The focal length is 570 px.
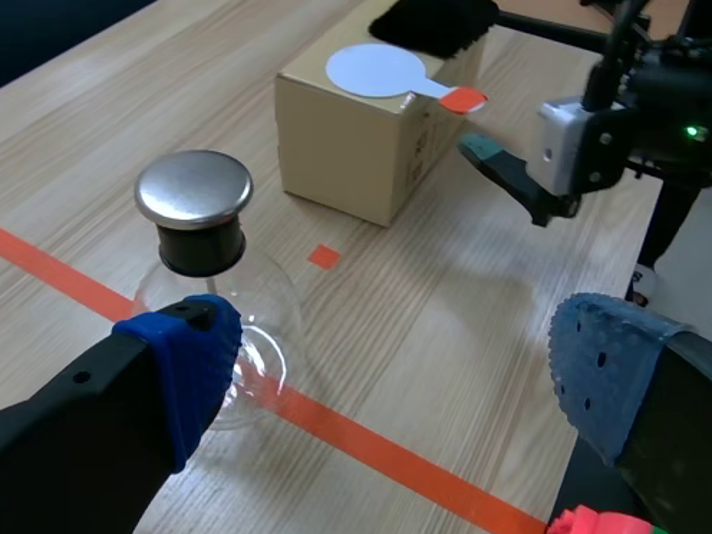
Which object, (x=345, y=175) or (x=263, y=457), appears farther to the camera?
(x=345, y=175)

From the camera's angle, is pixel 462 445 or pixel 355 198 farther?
pixel 355 198

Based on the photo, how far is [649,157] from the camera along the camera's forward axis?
31.9 centimetres

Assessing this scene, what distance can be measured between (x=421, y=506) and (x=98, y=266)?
0.915 feet

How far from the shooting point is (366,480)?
31.2 centimetres

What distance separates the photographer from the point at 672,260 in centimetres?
153.4

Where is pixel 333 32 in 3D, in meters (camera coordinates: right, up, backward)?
(-0.017, 0.176, -0.433)

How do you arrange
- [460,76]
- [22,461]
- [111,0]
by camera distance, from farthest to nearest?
[111,0]
[460,76]
[22,461]

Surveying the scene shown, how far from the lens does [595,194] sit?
48.0cm

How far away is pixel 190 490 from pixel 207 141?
0.31 m

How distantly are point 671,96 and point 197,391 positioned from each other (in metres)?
0.29

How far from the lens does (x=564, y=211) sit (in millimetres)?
350

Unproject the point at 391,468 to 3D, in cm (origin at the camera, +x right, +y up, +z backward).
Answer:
(2.0, -11.5, -31.7)

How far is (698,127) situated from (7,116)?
55.1cm

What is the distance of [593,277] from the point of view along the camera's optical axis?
418 mm

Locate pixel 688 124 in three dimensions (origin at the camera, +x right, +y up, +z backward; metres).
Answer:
(0.173, 0.074, -0.297)

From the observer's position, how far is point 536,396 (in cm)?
35.1

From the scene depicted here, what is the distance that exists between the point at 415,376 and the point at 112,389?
285 millimetres

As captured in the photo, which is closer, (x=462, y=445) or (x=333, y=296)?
(x=462, y=445)

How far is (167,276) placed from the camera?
27.0 cm

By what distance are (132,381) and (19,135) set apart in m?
0.51

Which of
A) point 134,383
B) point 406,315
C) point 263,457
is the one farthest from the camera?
point 406,315

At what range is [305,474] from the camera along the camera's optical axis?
12.34 inches
